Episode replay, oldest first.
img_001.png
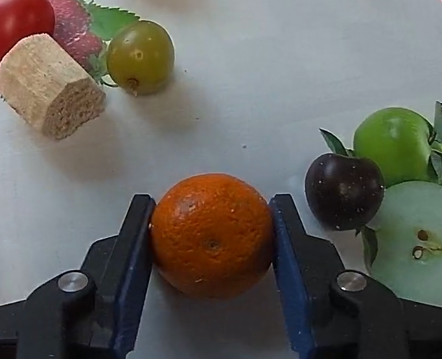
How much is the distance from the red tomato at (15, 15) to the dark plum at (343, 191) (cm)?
around 13.3 cm
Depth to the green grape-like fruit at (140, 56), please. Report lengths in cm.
around 13.4 cm
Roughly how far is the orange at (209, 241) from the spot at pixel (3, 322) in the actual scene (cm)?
around 5.4 cm
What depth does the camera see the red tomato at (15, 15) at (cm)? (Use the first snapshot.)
around 12.6 cm
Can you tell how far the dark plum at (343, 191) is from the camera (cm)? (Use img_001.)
around 12.6 cm
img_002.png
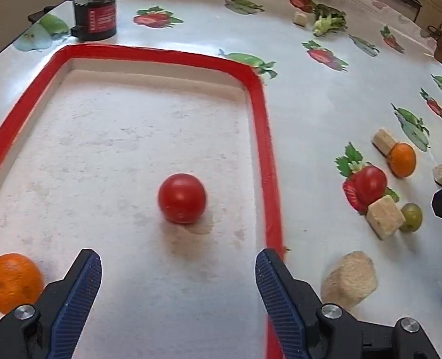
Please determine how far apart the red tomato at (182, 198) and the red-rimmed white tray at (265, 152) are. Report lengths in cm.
around 7.9 cm
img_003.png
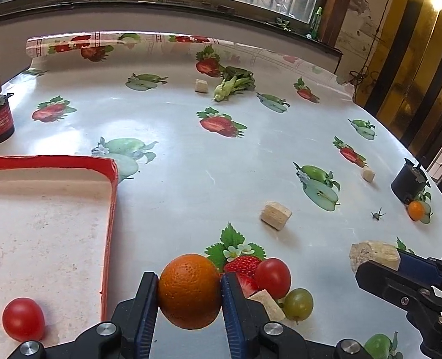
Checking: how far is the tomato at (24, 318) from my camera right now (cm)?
around 11.2 cm
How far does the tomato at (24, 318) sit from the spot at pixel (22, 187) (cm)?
around 15.9 cm
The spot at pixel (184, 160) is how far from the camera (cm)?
around 31.3 cm
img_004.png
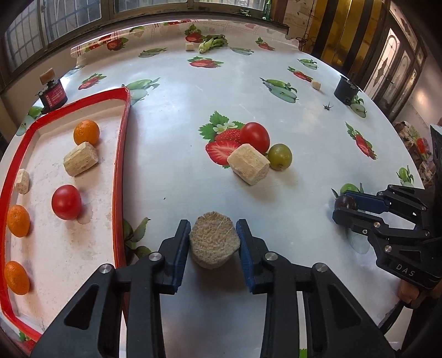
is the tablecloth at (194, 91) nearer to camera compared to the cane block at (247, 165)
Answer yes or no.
no
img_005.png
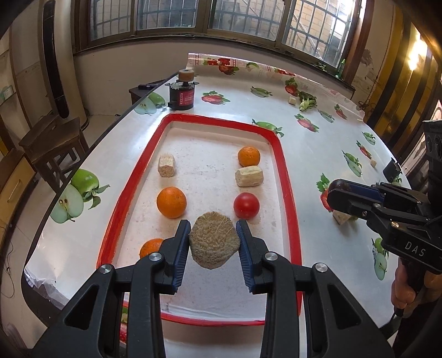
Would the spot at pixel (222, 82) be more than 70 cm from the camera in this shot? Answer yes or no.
no
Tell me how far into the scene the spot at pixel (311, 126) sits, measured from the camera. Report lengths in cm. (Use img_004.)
around 22.0 cm
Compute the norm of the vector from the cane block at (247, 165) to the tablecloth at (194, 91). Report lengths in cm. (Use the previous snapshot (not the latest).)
around 16.7 cm
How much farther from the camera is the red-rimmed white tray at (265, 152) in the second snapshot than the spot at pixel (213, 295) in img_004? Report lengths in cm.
11.4 cm
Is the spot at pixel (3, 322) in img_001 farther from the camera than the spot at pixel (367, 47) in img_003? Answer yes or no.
no
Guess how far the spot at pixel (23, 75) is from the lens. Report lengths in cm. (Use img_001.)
around 11.9 cm
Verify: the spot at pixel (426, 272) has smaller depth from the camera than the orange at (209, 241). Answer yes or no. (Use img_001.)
no
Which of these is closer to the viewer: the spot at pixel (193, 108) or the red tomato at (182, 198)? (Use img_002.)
the red tomato at (182, 198)
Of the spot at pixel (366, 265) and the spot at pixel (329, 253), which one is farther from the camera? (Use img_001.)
the spot at pixel (366, 265)
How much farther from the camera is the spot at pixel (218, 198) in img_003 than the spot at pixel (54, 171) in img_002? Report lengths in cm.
8.3 cm
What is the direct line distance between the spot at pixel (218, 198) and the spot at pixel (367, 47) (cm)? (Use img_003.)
around 156.4 cm
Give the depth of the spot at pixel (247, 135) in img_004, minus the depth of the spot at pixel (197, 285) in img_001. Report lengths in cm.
5.5 cm
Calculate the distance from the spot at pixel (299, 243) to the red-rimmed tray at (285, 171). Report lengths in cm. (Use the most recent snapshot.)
around 11.3 cm
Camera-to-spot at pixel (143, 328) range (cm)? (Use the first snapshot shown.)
around 12.0 cm
